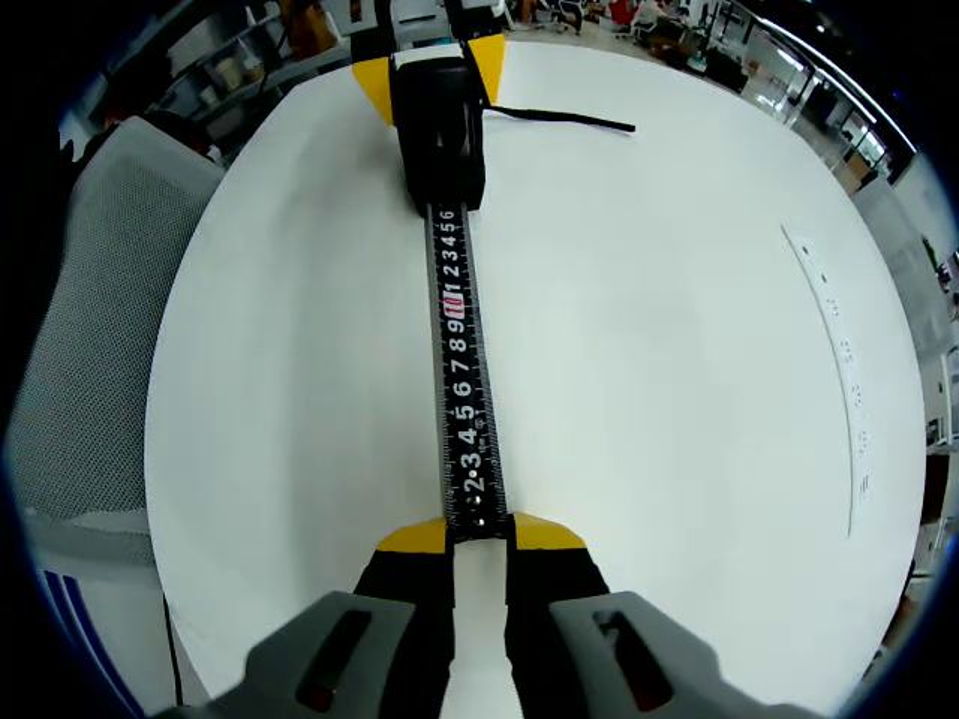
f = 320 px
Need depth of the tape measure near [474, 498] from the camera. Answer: 11.7 centimetres
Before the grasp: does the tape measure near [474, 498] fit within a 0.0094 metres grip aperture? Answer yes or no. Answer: no
